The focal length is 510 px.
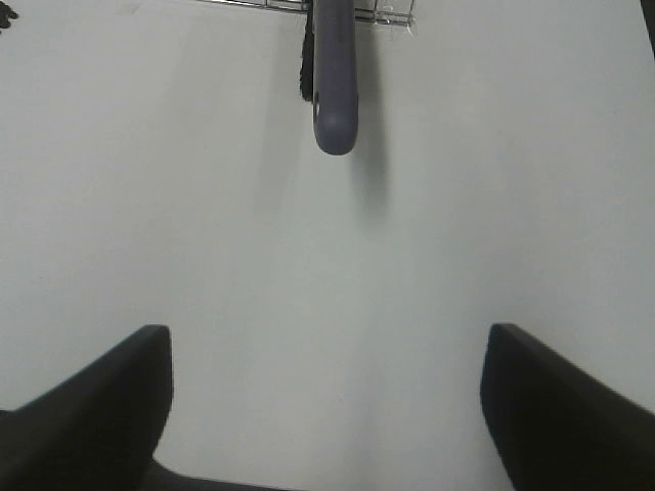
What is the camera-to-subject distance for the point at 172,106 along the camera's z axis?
1.506 feet

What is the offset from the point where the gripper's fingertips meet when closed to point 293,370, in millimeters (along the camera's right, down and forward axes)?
(-25, 71, 247)

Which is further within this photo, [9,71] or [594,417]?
[9,71]

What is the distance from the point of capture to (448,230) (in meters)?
0.426

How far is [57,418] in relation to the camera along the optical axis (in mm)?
77

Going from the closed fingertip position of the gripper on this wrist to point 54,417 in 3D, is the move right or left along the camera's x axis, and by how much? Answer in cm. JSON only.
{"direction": "left", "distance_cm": 4.1}

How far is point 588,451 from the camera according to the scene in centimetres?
7.9

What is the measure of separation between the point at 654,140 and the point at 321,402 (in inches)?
15.35

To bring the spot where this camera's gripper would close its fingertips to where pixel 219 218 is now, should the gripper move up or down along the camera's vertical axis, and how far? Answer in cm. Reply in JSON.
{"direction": "up", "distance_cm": 3.9}

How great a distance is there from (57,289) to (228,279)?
0.123 m

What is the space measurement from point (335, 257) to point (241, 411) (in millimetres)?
134

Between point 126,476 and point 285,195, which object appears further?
point 285,195

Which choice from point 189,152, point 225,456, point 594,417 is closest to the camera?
point 594,417

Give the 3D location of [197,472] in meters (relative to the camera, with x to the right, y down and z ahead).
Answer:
(-0.085, 0.159, 0.337)

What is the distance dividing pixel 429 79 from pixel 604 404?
1.481ft

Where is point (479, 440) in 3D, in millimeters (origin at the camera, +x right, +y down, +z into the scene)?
(105, 147, 358)

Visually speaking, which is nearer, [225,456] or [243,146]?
[225,456]

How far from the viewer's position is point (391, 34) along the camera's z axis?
519 mm

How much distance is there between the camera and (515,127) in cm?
47.9

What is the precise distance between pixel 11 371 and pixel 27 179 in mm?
153

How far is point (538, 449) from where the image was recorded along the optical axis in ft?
0.315

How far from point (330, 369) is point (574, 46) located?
16.29 inches

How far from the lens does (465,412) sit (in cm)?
36.5

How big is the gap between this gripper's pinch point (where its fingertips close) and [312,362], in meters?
0.260

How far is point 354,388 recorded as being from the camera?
1.201 ft

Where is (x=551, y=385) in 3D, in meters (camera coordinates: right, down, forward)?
(0.039, 0.028, 0.091)

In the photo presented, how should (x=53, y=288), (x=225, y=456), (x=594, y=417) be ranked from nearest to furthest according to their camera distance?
(x=594, y=417)
(x=225, y=456)
(x=53, y=288)
